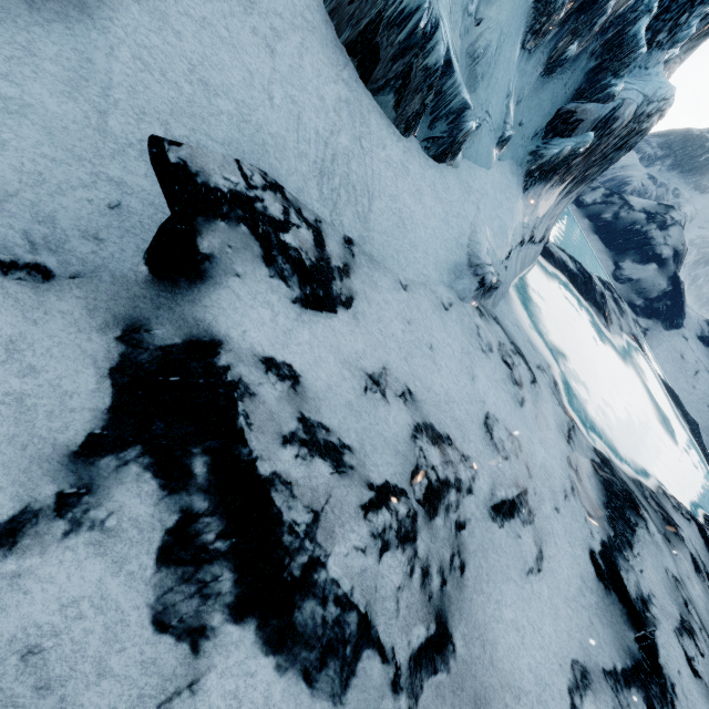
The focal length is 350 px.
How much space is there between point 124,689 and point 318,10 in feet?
25.7

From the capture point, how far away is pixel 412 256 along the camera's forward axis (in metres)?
6.65

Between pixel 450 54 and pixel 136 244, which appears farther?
pixel 450 54

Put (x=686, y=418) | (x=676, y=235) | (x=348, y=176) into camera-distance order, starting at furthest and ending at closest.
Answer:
(x=676, y=235) > (x=686, y=418) > (x=348, y=176)

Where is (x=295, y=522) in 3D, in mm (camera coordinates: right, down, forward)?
(-493, 1397, 2951)

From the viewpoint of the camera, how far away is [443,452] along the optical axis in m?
4.94

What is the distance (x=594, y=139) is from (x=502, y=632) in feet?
43.6

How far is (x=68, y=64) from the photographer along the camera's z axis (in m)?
3.12

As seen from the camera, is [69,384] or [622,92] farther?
[622,92]

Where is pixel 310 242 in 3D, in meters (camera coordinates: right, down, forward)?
(-0.57, -1.48, 4.65)

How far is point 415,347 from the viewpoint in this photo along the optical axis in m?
5.83

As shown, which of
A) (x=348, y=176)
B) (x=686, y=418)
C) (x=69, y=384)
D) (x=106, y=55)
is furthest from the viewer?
(x=686, y=418)

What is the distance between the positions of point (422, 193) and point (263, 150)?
3678 mm

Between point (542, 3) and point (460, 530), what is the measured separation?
11.1m

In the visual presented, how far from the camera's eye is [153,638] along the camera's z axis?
225 centimetres

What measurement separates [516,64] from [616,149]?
601 centimetres

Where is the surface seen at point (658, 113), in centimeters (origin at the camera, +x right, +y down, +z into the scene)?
(995, -788, 1159)

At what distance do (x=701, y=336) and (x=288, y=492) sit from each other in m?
43.9

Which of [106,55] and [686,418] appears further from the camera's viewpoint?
[686,418]

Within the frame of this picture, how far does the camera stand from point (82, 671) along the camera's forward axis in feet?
6.66

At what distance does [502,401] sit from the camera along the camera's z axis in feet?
23.1

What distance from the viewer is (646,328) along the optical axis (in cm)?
3016

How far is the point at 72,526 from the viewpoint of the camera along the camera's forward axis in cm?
228
